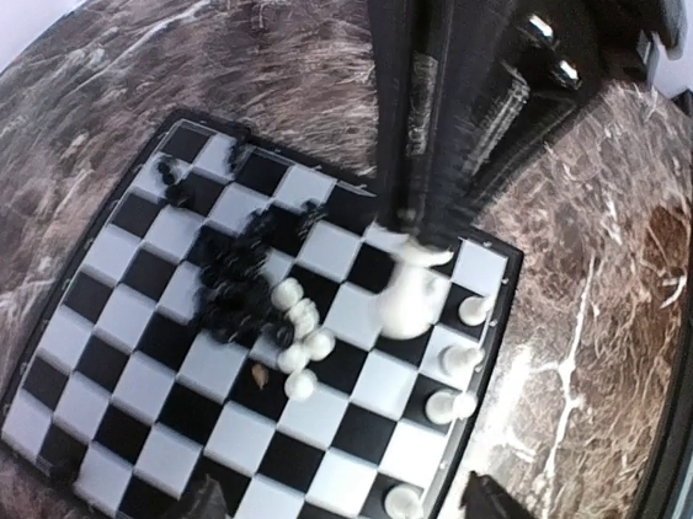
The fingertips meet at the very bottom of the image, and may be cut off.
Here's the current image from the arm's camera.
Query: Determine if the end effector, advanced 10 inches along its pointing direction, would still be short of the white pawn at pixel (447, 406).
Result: No
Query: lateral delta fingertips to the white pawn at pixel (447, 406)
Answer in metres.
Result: Around 0.063 metres right.
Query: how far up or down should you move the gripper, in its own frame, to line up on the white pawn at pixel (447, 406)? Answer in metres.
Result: Shift 0.076 metres down.
